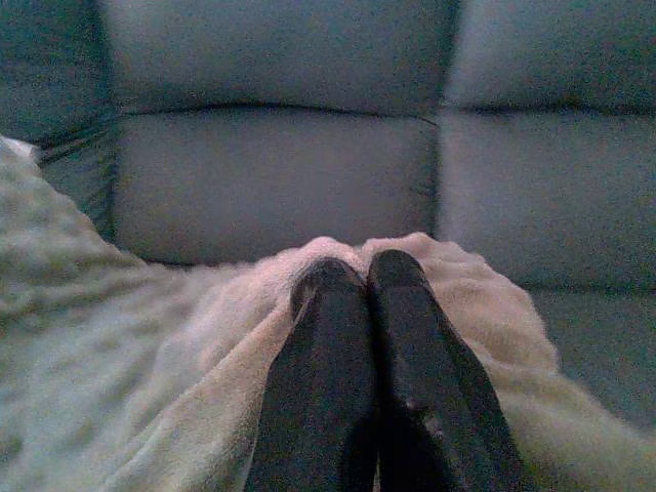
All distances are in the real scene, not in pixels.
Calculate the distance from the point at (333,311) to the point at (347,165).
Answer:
61.6 cm
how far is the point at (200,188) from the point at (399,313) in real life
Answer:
66.4 cm
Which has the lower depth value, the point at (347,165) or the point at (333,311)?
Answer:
the point at (333,311)
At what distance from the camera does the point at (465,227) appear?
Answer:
66.5 cm
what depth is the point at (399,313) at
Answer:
7.1 cm
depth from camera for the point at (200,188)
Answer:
68.8 cm
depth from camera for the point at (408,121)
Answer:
67.5 cm
